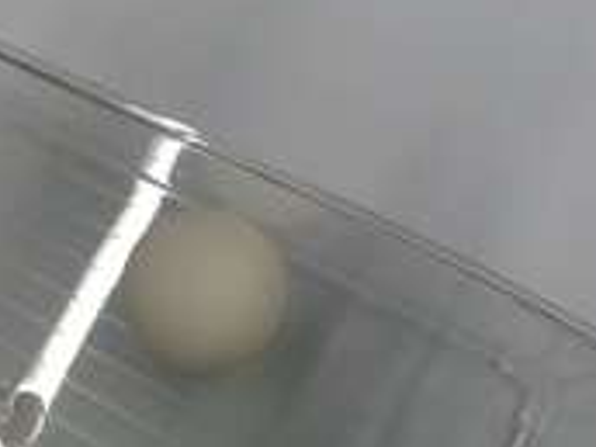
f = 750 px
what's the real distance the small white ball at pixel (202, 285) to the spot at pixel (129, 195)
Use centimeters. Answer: I'd say 5.2 cm.
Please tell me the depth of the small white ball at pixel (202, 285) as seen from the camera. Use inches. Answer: That's 7.2 in.
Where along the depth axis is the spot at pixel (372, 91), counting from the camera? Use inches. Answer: That's 8.7 in.
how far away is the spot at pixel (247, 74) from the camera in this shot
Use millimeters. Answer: The depth is 225 mm.
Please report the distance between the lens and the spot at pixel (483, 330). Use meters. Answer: 0.206 m.
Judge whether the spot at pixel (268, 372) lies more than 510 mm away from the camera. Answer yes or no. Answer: no
